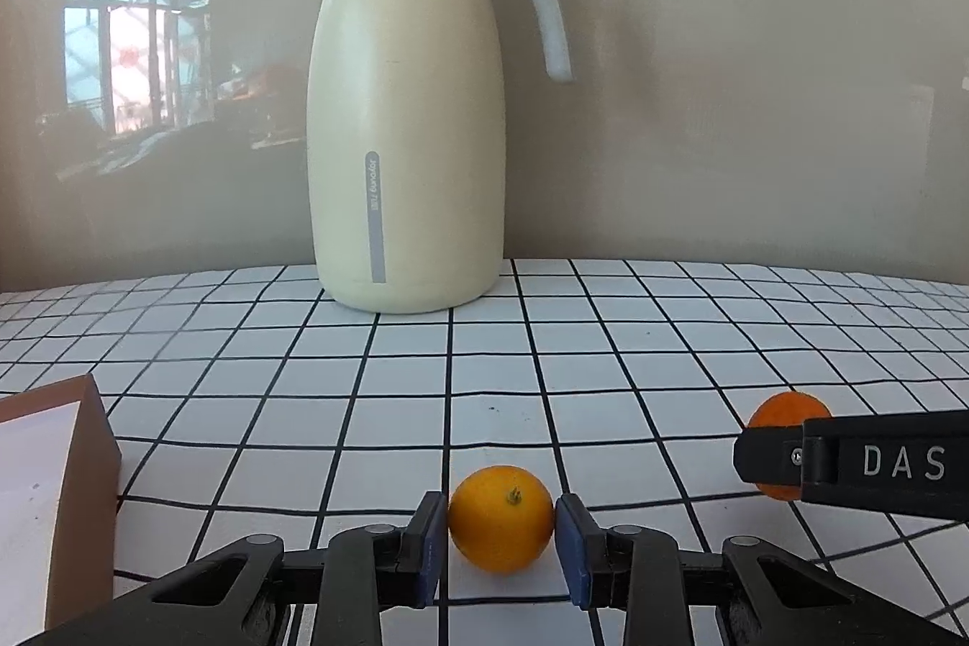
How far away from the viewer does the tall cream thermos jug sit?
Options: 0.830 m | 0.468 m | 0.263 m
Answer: 0.263 m
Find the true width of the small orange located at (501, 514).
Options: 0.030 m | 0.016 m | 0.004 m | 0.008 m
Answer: 0.030 m
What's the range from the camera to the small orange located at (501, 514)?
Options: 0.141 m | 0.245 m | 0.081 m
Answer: 0.141 m
